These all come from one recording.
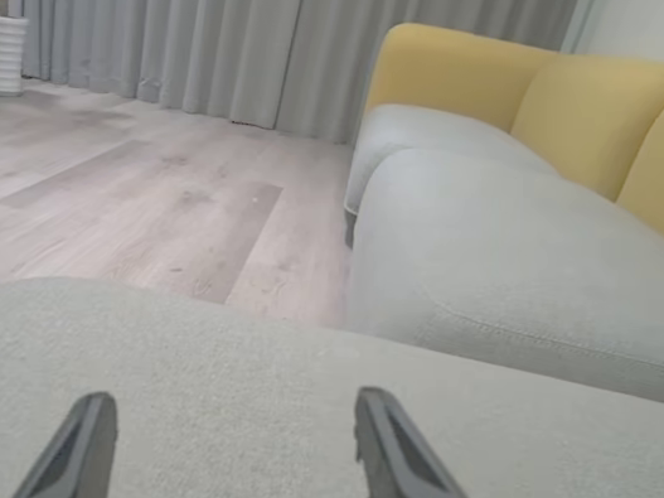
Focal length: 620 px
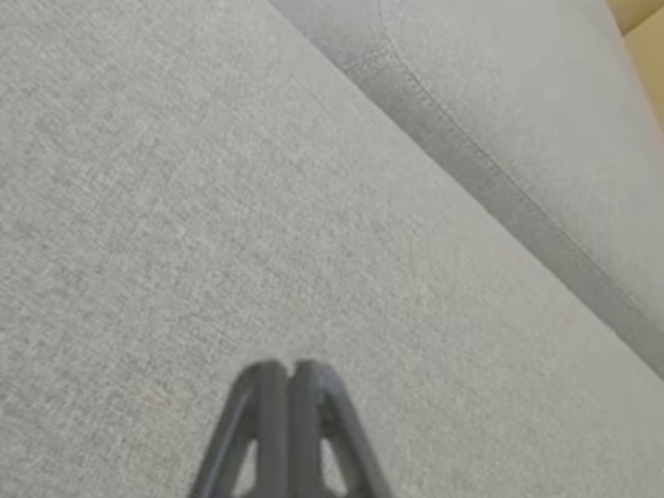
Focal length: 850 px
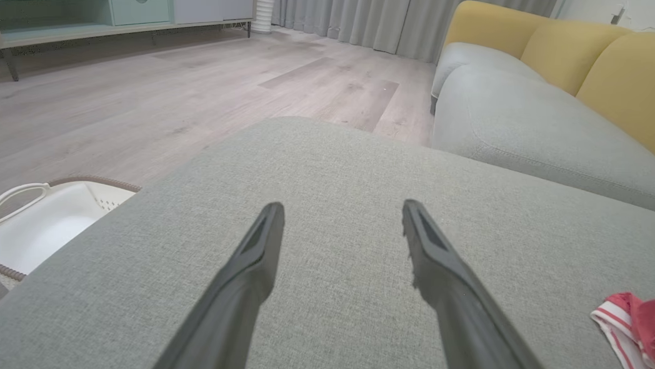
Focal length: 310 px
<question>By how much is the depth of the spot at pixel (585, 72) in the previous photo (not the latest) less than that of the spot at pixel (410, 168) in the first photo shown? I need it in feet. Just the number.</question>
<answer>1.6</answer>
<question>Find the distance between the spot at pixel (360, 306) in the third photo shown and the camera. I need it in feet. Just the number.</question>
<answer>0.7</answer>
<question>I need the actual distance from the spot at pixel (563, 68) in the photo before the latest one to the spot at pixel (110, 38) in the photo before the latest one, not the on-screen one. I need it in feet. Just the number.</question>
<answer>2.2</answer>
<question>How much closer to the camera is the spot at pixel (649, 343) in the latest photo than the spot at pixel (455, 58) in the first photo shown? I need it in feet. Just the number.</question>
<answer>8.8</answer>
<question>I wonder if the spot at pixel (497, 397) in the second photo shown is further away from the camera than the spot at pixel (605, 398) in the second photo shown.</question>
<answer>no</answer>
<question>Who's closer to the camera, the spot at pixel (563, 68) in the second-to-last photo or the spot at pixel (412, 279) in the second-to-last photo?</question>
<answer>spot at pixel (412, 279) in the second-to-last photo</answer>
